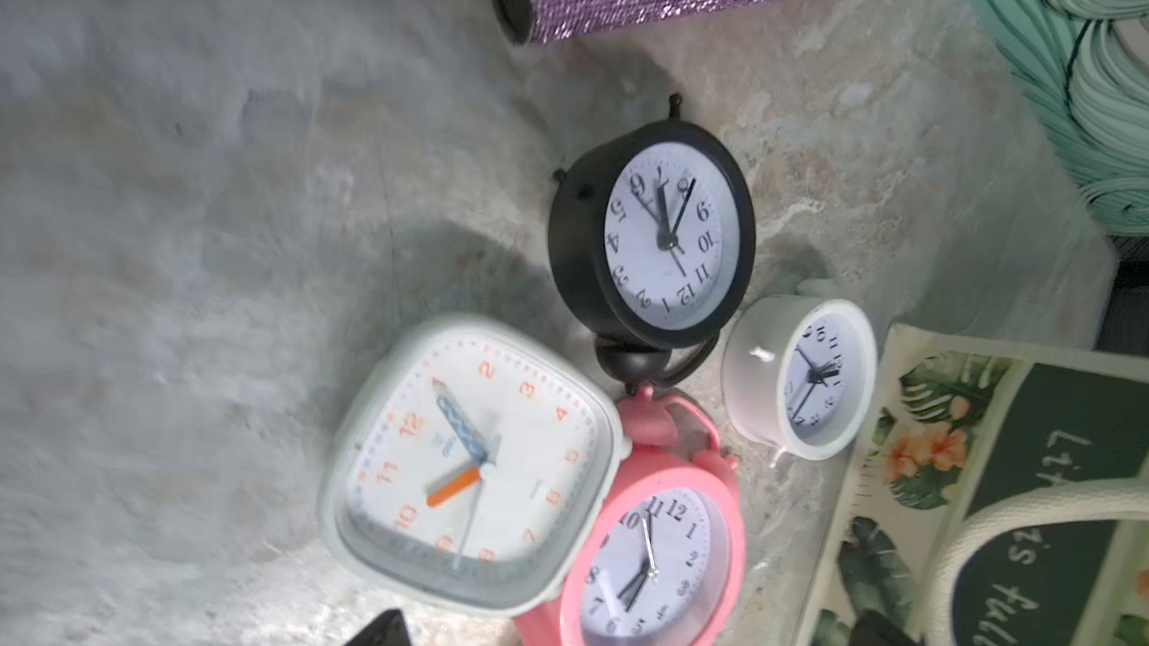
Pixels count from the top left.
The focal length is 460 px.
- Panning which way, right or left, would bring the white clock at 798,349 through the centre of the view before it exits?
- right
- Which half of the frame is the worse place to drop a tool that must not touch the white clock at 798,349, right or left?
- right
